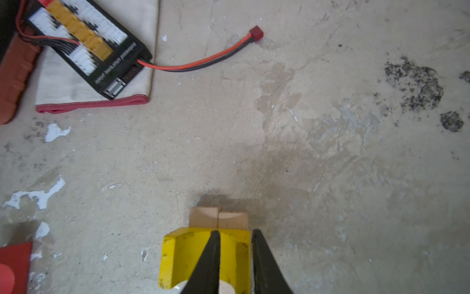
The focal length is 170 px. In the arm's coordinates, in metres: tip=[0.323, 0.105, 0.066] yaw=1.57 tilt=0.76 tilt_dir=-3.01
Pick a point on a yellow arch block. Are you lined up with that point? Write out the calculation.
Yellow arch block: at (185, 242)
Spot straight below the gripper: (235, 234)
Offset right in the image ≈ -0.036 m
Offset up in the image ≈ -0.005 m
Image right, in the arm's axes = (cos(yaw), sin(yaw)) = (cos(1.57), sin(1.57)) = (0.001, 1.000)
Image up, in the arm's axes = (-sin(yaw), cos(yaw)) = (-1.000, 0.001)
Move = offset right · image right + offset up · image up = -0.036 · (0.001, 1.000) + (-0.005) · (-1.000, 0.001) = (0.005, -0.036) m
New position = tip + move = (0.323, 0.105) + (0.005, -0.036) = (0.328, 0.069) m
Distance to move = √(0.005² + (-0.036)²) = 0.036 m
Lined up (within 0.02 m)? 0.036 ≥ 0.02, so no
